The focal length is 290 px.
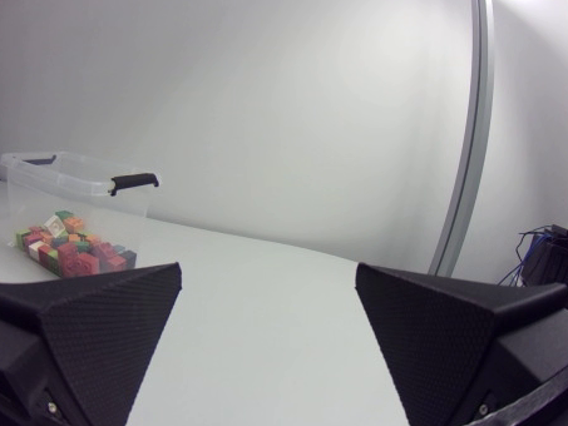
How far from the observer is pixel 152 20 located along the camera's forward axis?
0.631 metres

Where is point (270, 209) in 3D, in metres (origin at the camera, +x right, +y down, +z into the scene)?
(-0.039, -0.009, 0.816)

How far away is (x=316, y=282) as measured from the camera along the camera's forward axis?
609 mm

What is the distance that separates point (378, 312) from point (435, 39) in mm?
1031

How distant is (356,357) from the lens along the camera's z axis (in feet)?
1.207

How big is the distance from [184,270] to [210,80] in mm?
509

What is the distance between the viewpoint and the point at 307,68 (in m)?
0.730

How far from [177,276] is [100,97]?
84.2cm

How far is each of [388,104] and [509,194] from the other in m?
0.682

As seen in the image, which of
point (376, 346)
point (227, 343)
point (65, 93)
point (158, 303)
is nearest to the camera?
point (158, 303)

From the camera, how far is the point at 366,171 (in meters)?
0.825

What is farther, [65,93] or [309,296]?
[65,93]

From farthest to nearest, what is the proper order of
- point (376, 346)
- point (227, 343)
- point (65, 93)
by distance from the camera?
point (65, 93) > point (376, 346) > point (227, 343)

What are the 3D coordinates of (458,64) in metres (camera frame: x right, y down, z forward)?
(0.629, -0.515, 0.775)

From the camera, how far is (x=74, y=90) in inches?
25.38

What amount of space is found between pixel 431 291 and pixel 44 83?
3.549 ft

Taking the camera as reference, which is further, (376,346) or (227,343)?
(376,346)

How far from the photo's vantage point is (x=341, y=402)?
0.905 ft

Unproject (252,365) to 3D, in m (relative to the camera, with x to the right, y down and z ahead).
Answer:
(-0.037, 0.191, 0.319)

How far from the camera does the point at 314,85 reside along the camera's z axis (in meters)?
0.745

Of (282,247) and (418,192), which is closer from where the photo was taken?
(282,247)

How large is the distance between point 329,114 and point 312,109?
49 millimetres

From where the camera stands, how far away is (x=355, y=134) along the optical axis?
2.603ft
